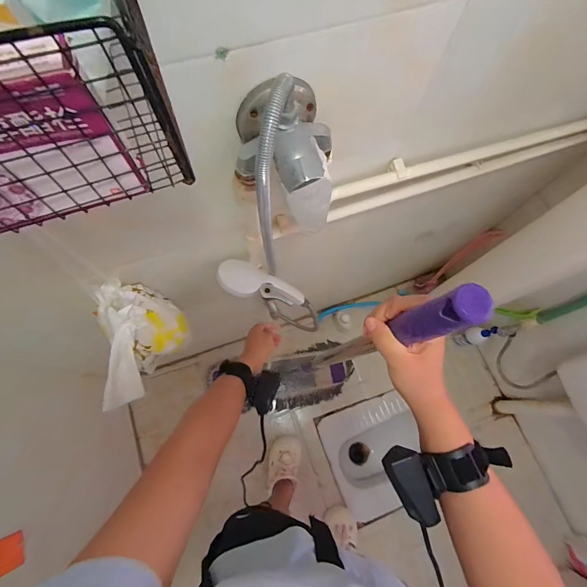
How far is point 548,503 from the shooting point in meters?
1.274

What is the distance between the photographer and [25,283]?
66.0 centimetres

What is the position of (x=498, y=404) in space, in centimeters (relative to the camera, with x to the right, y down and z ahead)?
(86.7, 46.8, 142.2)

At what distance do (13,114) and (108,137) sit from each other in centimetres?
3.4

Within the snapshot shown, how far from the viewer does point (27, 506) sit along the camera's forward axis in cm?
75.7

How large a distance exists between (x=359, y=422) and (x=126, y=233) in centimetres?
114.7

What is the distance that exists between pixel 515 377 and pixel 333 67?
1365 mm

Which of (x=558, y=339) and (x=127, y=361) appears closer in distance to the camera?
(x=127, y=361)

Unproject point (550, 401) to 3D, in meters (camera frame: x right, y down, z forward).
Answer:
(0.938, 0.395, 1.229)

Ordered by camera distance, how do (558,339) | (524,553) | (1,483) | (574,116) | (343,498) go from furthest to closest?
(343,498), (558,339), (1,483), (574,116), (524,553)

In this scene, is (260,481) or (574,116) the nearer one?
(574,116)

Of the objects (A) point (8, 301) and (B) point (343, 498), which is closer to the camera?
(A) point (8, 301)

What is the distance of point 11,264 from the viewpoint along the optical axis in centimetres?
61.2

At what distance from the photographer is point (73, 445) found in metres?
0.853

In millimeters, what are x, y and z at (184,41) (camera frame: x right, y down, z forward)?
(-87, -202, 269)

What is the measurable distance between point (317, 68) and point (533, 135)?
0.484 meters

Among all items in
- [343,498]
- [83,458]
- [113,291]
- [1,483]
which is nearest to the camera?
[113,291]

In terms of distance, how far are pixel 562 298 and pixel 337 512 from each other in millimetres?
1070

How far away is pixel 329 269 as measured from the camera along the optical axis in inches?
39.63

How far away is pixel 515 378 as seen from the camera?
1.295 meters

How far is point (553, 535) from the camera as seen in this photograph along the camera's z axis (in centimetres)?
125.5

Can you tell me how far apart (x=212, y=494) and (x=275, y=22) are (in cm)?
142.9

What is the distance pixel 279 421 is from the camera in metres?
1.369
